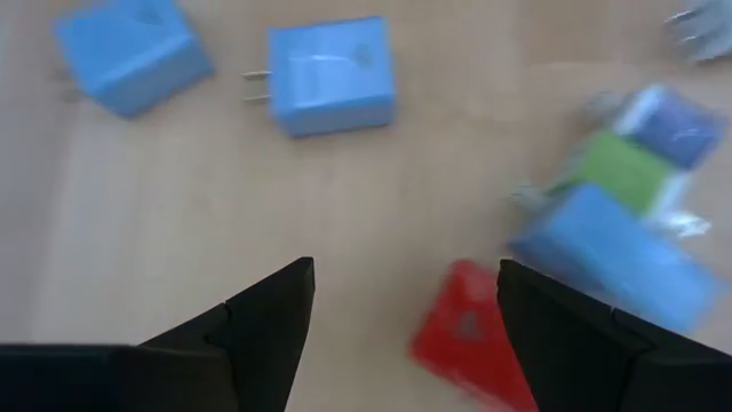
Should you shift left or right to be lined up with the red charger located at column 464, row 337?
Right.
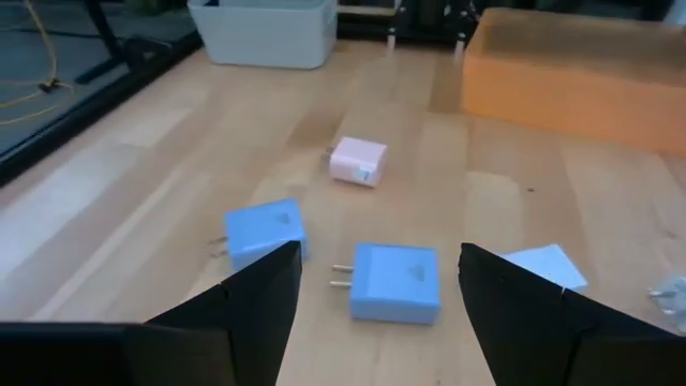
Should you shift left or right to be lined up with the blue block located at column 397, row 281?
Right.
